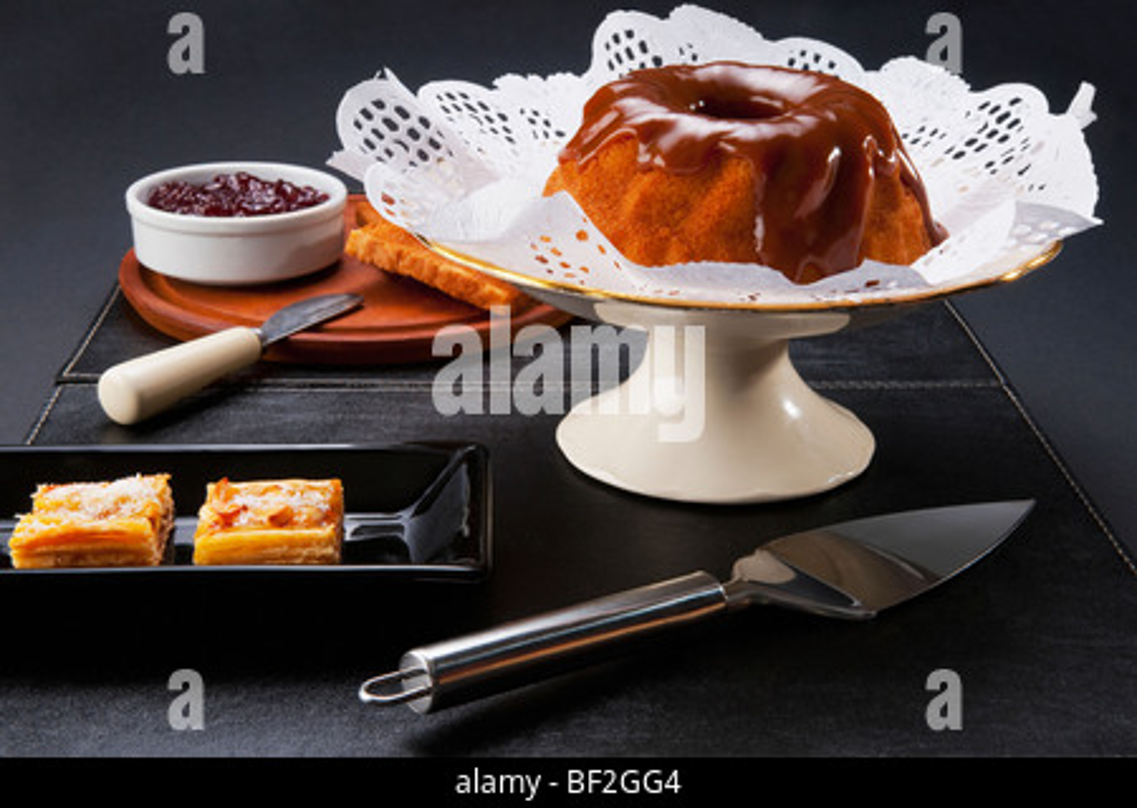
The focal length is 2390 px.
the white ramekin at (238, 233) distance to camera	114.5 cm
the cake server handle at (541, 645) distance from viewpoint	81.3 cm
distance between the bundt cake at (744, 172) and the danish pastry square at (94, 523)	27.6 cm
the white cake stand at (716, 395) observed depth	97.5 cm
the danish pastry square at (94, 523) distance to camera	85.3 cm
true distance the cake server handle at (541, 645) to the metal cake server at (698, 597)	6.4 cm
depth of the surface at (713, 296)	88.4 cm
